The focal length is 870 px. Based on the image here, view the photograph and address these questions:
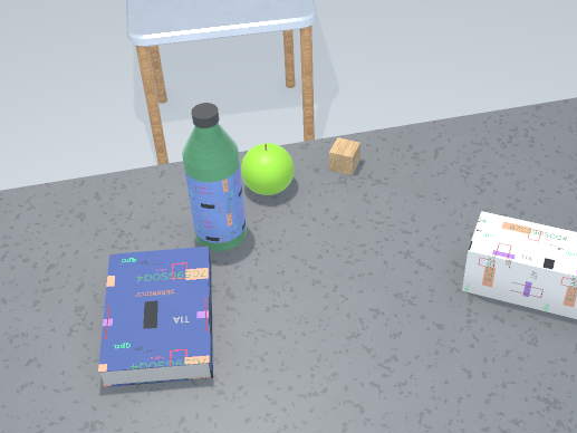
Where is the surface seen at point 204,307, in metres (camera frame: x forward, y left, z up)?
(0.976, 0.094, -0.102)

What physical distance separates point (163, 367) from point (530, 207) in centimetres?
51.0

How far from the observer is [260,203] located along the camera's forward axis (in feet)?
3.734

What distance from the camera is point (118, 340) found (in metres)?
0.946

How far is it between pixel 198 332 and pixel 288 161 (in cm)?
27.8

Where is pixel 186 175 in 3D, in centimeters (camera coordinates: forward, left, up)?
(101.4, 11.9, 4.7)

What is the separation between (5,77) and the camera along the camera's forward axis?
269.0cm

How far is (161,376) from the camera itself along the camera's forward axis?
36.75 inches

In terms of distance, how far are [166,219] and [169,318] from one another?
19.4cm

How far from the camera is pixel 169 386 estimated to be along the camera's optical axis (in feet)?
3.061

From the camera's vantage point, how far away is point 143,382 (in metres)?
0.937

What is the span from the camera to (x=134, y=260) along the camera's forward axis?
103.4 cm

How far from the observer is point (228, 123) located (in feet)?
8.114

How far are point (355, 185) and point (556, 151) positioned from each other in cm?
28.0

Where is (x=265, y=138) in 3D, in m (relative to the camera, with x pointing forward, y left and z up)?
(2.415, 0.065, 0.214)

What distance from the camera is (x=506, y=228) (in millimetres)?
991
